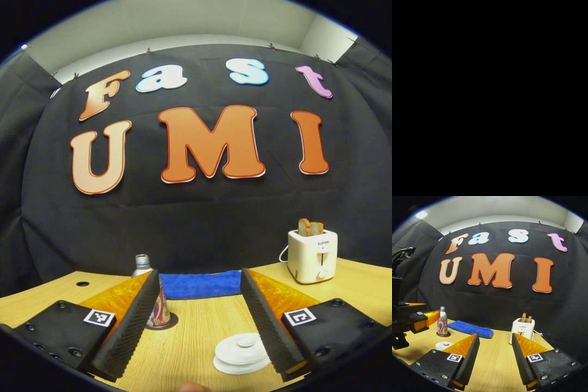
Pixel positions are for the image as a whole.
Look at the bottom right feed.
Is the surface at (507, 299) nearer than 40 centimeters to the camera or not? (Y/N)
N
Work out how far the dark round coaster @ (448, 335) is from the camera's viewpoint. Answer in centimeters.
47.6 centimeters
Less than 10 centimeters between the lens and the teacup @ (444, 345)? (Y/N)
N
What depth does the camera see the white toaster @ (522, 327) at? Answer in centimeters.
39.6 centimeters
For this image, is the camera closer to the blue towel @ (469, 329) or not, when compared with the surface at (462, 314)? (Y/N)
Y
